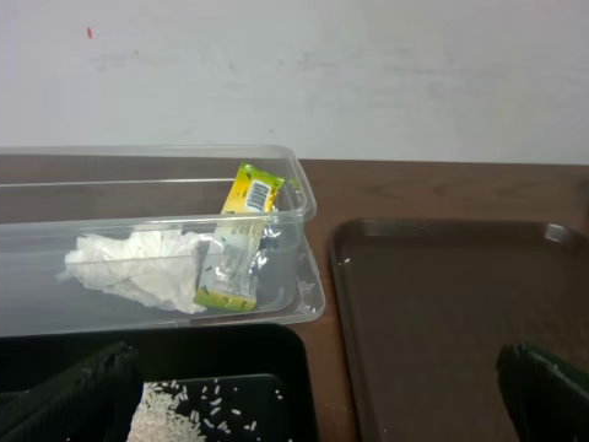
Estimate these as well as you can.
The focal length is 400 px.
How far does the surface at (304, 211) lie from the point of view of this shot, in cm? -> Roughly 28.8 centimetres.
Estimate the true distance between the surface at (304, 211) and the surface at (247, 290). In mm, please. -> roughly 84 millimetres
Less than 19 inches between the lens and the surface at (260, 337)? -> Yes.
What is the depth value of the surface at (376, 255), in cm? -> Close to 40.6 centimetres.
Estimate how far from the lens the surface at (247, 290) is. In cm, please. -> Depth: 32.3 centimetres.
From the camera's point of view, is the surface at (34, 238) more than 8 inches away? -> Yes.
